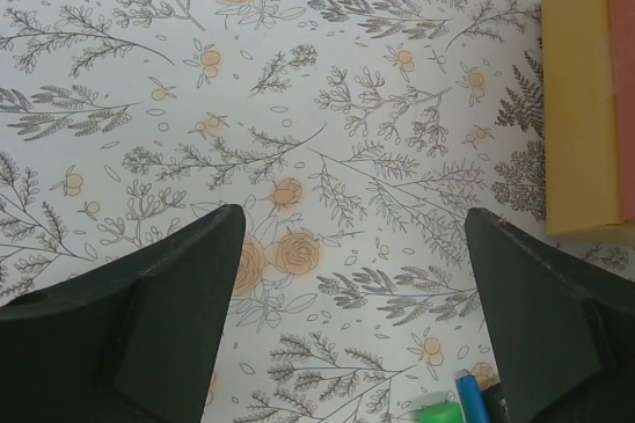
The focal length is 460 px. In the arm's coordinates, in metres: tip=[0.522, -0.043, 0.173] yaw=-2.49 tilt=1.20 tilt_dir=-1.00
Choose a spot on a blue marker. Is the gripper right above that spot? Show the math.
Blue marker: pixel (476, 415)
Spot straight below the gripper: (308, 261)
Offset right in the picture ≈ 0.105 m
Offset up in the picture ≈ -0.091 m
Picture right, in the arm's axes = (cos(yaw), sin(yaw)) = (cos(-2.49), sin(-2.49)) = (-0.795, -0.606)
Picture up, in the arm's axes = (-sin(yaw), cos(yaw)) = (0.606, -0.795)
Move = offset right × picture right + offset up × picture up = 0.105 × (-0.795, -0.606) + (-0.091) × (0.606, -0.795) = (-0.139, 0.009) m
Target = tip + move = (0.522, -0.043) + (-0.139, 0.009) = (0.383, -0.034) m
Length of the move = √((-0.139)² + 0.009²) = 0.139 m
Lined up (within 0.02 m)? 0.139 ≥ 0.02, so no
